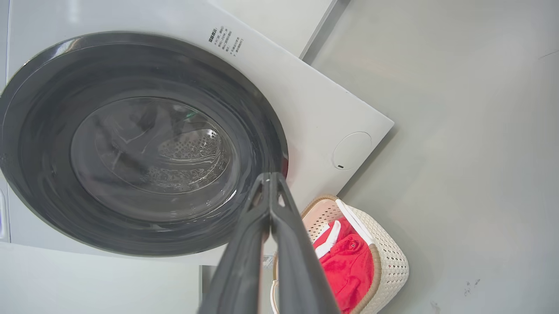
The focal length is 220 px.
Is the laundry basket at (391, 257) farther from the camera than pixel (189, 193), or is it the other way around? Pixel (189, 193).
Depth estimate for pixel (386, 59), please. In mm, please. 658 millimetres.
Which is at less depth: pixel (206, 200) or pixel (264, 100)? Pixel (264, 100).
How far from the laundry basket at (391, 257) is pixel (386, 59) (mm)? 587 millimetres.
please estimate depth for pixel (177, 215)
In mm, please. 524 millimetres.
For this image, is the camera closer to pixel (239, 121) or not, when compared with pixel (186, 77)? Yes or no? No.
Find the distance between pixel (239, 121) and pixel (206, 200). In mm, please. 225 millimetres.
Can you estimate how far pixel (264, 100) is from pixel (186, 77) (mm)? 132 millimetres.
